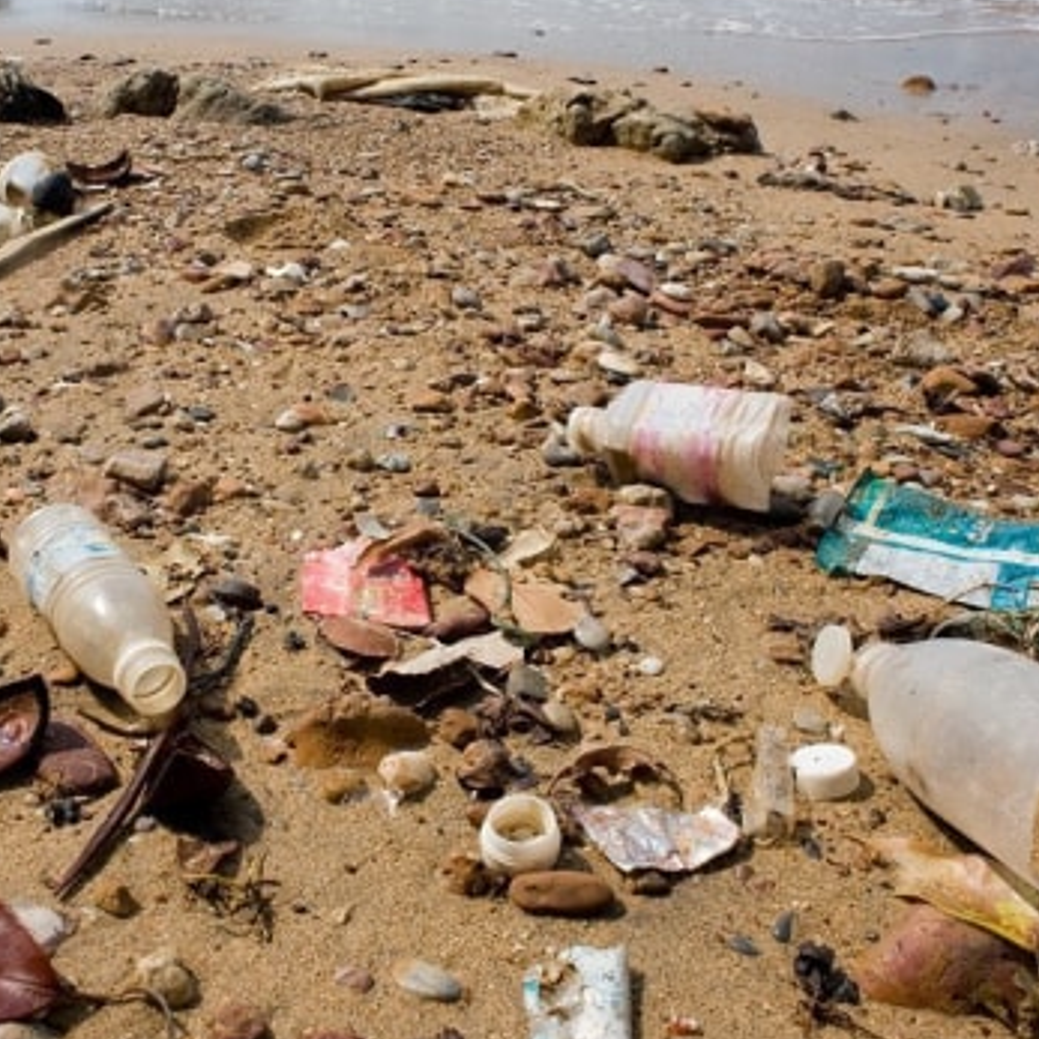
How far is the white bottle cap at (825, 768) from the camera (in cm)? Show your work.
Endpoints: (791, 771), (860, 771)
True size: about 4.1 cm
Apparent size = 860 - 791 = 69 px
Focal length: about 1460 px
Depth = focal length * true size / apparent size = 1460 * 4.1 / 69 = 86.8 cm
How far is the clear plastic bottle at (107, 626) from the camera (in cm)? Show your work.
Endpoints: (23, 518), (180, 703)
True size: about 16.0 cm
Apparent size = sqrt((180 - 23)^2 + (703 - 518)^2) = 243 px
Depth = focal length * true size / apparent size = 1460 * 16.0 / 243 = 96.1 cm
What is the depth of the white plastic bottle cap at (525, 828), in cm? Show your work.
Endpoints: (477, 836), (563, 836)
True size: about 4.9 cm
Apparent size = 563 - 477 = 86 px
Depth = focal length * true size / apparent size = 1460 * 4.9 / 86 = 83.2 cm
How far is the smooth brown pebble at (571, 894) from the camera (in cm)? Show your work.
Endpoints: (508, 894), (617, 894)
True size: about 6.0 cm
Apparent size = 617 - 508 = 109 px
Depth = focal length * true size / apparent size = 1460 * 6.0 / 109 = 80.4 cm
